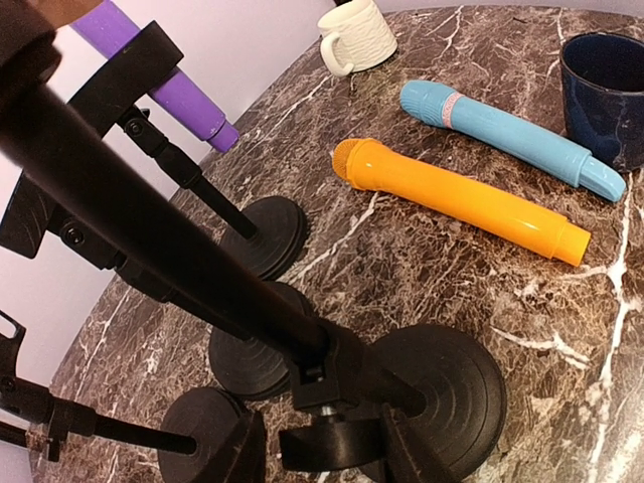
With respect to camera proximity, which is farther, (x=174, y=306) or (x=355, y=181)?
(x=174, y=306)

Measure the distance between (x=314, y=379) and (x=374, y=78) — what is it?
44.7 cm

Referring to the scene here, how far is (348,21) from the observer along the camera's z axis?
0.402 m

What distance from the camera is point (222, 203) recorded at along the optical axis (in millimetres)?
318

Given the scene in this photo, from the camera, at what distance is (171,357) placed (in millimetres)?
343

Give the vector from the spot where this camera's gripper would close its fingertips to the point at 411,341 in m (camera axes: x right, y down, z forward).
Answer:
(0.062, 0.011, 0.122)

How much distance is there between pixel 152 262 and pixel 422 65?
45.7cm

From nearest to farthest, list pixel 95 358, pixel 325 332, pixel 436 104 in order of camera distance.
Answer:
pixel 325 332, pixel 436 104, pixel 95 358

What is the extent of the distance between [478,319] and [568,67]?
0.190 m

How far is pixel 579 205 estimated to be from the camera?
0.682 feet

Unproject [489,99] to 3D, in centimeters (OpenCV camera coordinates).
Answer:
(18.7, -15.2, 31.2)

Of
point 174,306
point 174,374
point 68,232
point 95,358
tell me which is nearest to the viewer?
point 68,232

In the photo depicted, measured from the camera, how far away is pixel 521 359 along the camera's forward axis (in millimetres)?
182

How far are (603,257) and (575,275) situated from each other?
2.7 cm

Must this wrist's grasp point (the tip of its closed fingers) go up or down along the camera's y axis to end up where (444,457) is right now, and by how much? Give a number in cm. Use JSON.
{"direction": "down", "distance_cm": 6.9}

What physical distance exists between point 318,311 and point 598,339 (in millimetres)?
214

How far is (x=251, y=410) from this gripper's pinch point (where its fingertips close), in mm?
197

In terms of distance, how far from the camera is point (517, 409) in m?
0.167

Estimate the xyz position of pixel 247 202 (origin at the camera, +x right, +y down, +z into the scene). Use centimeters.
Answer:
(-8.3, -5.0, 42.3)

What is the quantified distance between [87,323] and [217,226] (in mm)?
318

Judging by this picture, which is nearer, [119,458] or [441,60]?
[119,458]

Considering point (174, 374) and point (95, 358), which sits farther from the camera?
point (95, 358)

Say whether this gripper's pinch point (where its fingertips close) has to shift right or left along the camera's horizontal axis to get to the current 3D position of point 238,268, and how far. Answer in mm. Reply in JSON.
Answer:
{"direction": "left", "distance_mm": 17}

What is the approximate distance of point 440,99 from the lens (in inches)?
11.39

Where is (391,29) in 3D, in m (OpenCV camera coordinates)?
(0.135, -0.368, 0.508)

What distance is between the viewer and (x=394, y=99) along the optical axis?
39.0 cm

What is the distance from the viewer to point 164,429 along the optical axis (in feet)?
0.887
